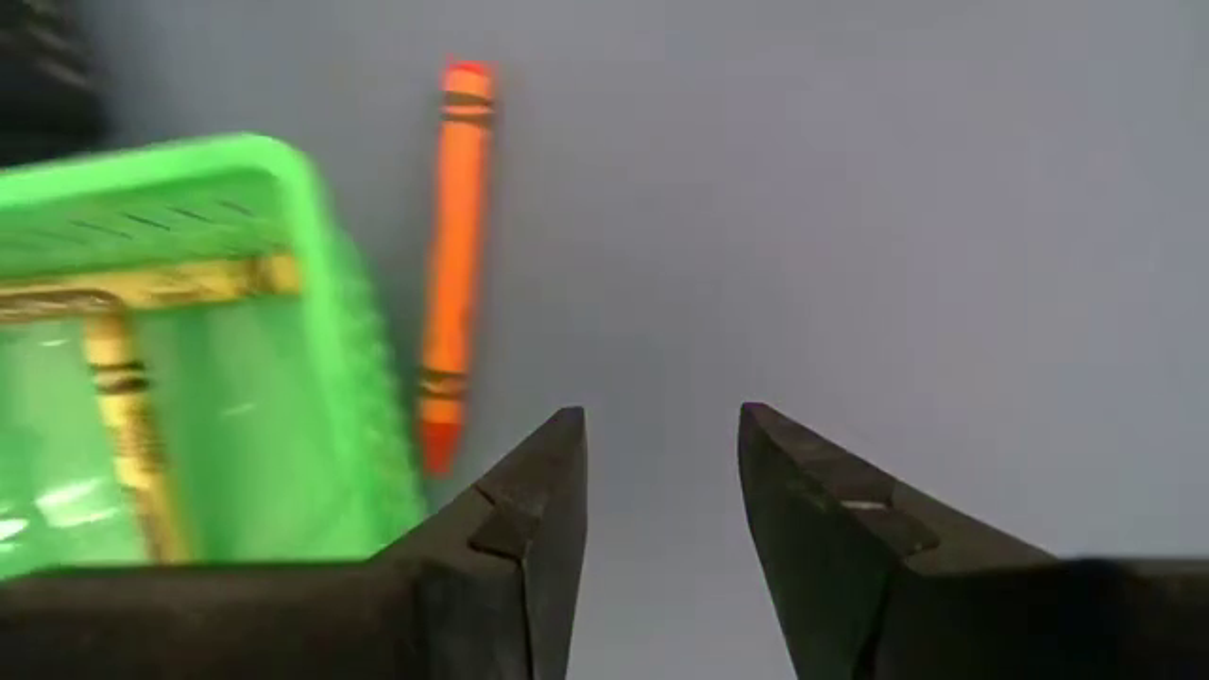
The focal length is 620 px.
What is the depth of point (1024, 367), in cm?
15.0
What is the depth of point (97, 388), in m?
0.14
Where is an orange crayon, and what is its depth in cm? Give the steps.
Pixel: (450, 267)
Edges: (441, 474), (470, 61)
Size in pixels = sqrt((470 - 441)**2 + (474 - 61)**2) = 414 px
Actual size ~ 9.5 cm
Distance from the camera = focal length * actual size / size in pixels = 620 * 9.5 / 414 = 14.2 cm
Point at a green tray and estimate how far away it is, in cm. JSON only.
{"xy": [191, 359], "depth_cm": 14.1}
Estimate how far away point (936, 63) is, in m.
0.14
